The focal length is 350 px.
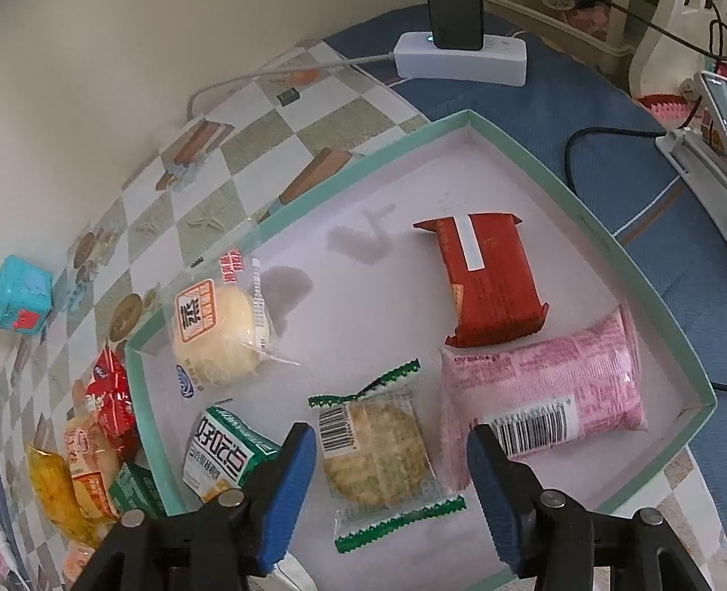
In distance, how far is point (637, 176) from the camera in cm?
18.4

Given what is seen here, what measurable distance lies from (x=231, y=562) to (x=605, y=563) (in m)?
0.09

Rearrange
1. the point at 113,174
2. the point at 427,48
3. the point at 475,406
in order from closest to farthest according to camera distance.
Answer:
the point at 475,406, the point at 427,48, the point at 113,174

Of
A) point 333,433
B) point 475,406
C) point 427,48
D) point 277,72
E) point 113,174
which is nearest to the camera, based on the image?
point 475,406

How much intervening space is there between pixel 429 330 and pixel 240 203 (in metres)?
0.18

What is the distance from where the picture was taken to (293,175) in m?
0.26

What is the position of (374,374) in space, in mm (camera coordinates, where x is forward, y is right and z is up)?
(182, 6, -42)

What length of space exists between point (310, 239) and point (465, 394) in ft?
0.46

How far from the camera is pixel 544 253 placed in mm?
181

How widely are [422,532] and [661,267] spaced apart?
8.29 inches

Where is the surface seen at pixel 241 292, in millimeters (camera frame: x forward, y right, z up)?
(179, -65, 3)

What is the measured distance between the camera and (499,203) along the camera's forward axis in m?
0.20

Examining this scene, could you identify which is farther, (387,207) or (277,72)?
(277,72)

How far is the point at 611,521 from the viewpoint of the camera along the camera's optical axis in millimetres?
56

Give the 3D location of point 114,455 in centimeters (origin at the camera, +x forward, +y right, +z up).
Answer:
(20.8, -20.4, -11.8)

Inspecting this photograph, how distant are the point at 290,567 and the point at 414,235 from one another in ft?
0.64

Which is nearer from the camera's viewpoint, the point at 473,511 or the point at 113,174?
the point at 473,511

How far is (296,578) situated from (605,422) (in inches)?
6.42

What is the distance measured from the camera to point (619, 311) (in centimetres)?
13.8

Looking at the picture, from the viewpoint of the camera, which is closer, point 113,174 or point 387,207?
point 387,207

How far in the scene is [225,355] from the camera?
0.17 m

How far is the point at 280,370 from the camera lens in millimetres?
198

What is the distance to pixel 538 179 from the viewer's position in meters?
0.18
